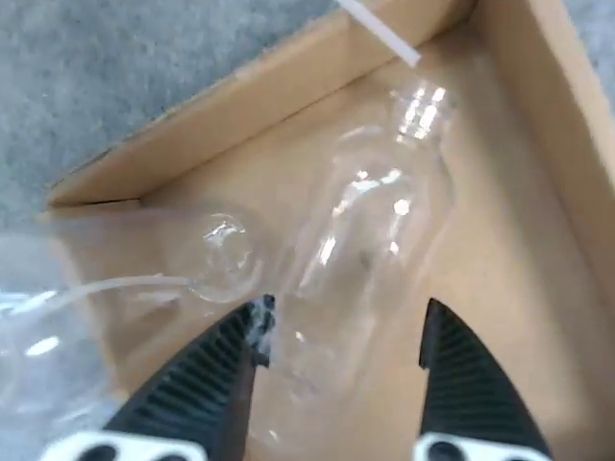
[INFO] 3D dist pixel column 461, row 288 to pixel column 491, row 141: 5.0 cm
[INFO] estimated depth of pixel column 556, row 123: 12.6 cm
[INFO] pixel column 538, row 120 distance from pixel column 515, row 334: 7.0 cm
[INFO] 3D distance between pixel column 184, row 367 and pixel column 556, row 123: 11.9 cm
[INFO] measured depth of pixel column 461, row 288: 15.0 cm
